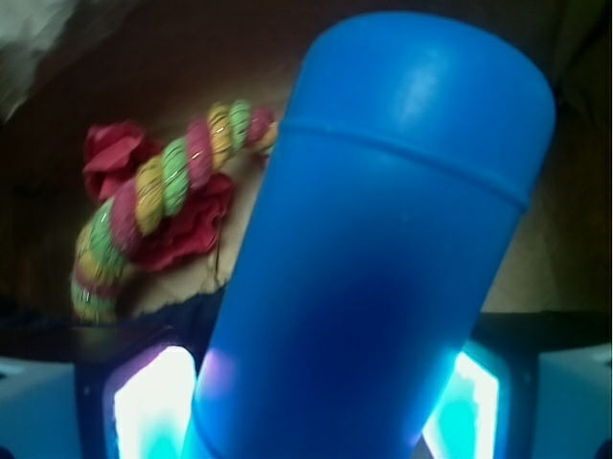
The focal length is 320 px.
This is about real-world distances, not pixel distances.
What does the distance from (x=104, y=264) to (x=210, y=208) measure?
0.05 meters

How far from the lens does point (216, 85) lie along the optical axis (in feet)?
0.48

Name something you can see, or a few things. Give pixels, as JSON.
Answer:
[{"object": "blue bottle", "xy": [382, 240]}]

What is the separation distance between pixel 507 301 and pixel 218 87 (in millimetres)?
171

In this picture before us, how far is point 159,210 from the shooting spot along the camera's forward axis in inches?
4.23

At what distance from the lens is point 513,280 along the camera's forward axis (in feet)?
0.48

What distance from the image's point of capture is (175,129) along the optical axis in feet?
0.49

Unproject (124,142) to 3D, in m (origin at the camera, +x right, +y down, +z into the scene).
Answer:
(-0.060, -0.033, 0.112)

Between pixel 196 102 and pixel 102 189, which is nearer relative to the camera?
pixel 102 189

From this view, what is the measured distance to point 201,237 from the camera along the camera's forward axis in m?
0.14

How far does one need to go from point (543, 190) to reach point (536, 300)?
0.05m

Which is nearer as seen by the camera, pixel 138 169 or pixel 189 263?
pixel 138 169

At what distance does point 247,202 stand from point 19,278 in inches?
5.15

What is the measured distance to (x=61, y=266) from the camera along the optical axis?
159 millimetres

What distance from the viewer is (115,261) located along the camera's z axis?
0.377ft

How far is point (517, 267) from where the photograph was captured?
14.6 centimetres

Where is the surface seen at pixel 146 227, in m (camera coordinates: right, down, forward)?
(-0.051, -0.002, 0.109)
